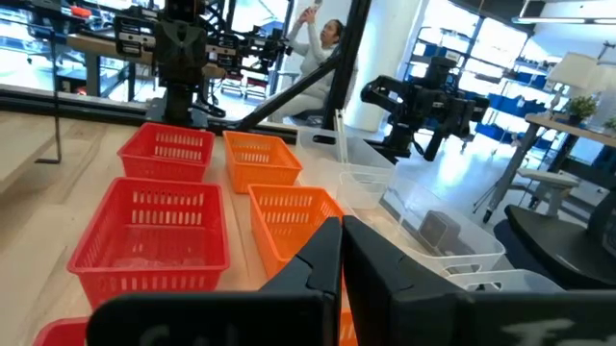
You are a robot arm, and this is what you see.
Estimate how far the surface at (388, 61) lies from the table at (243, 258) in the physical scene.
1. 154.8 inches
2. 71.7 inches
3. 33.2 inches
1.
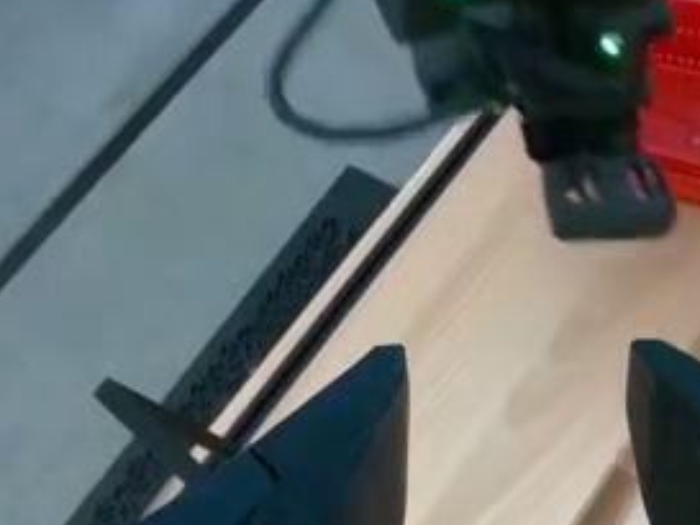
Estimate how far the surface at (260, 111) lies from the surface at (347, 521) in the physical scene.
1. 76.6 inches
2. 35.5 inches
1.
